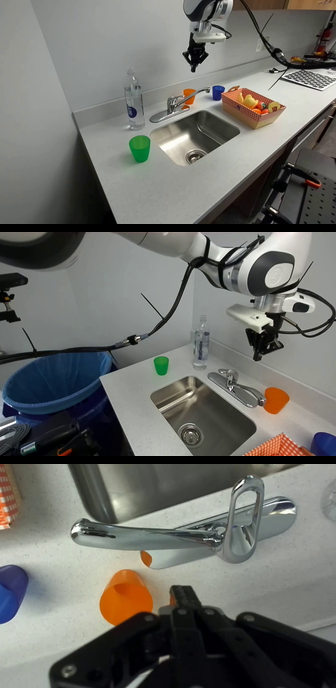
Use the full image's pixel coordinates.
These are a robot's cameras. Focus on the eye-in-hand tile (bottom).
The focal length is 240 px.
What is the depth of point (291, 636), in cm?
10.5
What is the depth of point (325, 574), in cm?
44.0
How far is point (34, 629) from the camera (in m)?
0.452
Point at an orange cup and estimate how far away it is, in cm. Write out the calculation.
Position in the image: (125, 600)
Edges: (99, 605), (146, 587)
Span in the image = √((146 - 99)² + (605 - 587)²) = 50 px
Real span ≈ 7.7 cm
Distance from the camera = focal length · real span / span in the image = 240 · 7.7 / 50 = 37.0 cm
